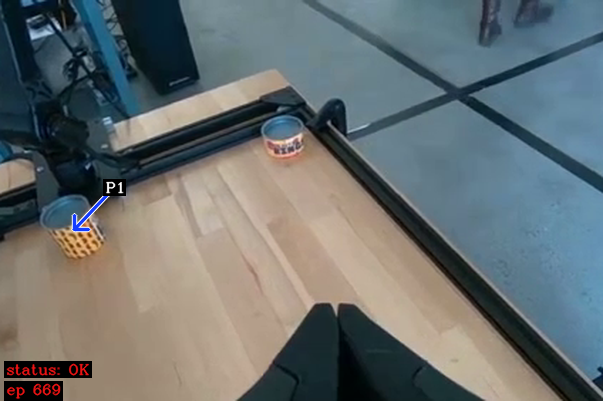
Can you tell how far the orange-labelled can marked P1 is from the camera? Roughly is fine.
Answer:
Approximately 594 millimetres
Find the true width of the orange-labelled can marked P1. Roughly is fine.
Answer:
Approximately 61 millimetres
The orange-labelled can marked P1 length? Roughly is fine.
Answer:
Approximately 86 millimetres
